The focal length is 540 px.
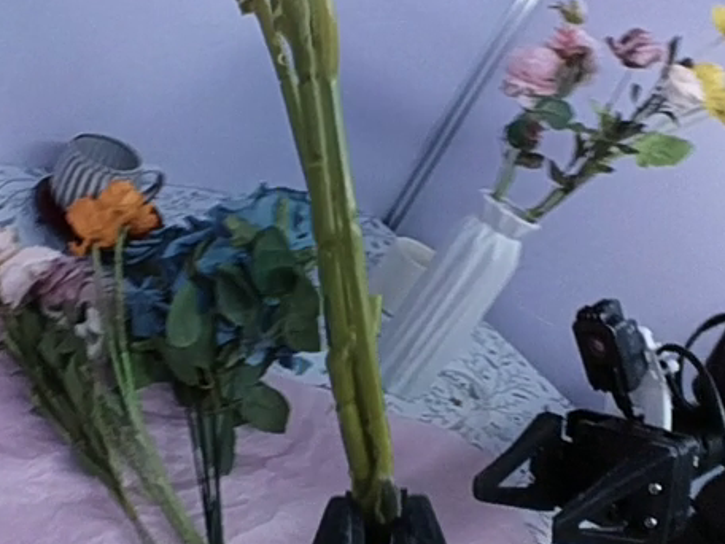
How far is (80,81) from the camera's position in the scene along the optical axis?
548 mm

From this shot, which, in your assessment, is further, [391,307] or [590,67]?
[391,307]

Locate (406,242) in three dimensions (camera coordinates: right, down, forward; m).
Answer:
(0.063, -0.042, 0.777)

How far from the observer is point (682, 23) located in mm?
722

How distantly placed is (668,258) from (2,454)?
86.6 cm

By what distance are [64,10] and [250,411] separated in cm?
45.9

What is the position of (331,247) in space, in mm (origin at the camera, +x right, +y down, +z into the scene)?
(-5, -4, 79)

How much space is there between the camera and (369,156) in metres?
0.956

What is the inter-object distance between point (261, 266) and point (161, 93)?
37.3 centimetres

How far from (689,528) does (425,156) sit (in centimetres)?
79.6

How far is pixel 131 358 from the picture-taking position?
402 mm

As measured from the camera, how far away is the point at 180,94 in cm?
64.9

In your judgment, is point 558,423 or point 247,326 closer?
point 558,423

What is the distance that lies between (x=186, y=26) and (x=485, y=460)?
61.1cm

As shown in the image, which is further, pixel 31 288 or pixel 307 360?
pixel 307 360

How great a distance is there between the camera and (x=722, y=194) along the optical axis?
0.697m

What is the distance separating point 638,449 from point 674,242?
601mm

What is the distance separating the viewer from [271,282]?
1.289 feet

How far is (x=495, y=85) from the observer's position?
3.159ft

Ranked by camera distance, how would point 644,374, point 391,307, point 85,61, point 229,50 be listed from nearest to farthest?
point 644,374 < point 85,61 < point 229,50 < point 391,307

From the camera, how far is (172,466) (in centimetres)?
36.8

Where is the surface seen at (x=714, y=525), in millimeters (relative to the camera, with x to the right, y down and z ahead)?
(403, 300, 490)

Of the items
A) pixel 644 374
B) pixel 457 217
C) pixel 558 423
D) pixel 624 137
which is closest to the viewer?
pixel 644 374
